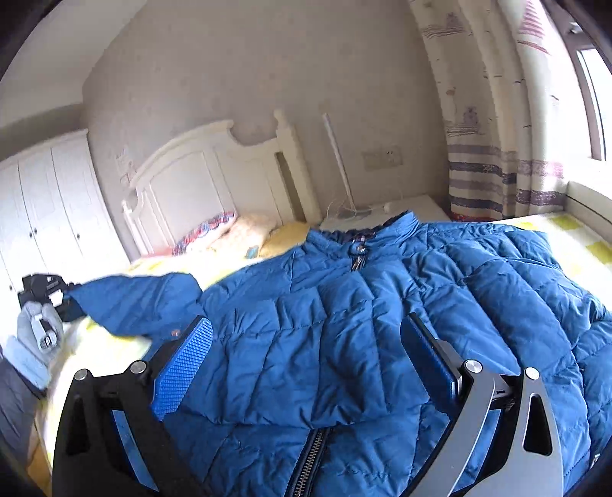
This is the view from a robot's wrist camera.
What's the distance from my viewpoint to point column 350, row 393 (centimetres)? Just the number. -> 13.1
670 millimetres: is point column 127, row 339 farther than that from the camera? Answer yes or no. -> No.
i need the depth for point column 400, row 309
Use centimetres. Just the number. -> 19.2
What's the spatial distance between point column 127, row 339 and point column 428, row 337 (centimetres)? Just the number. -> 45.2
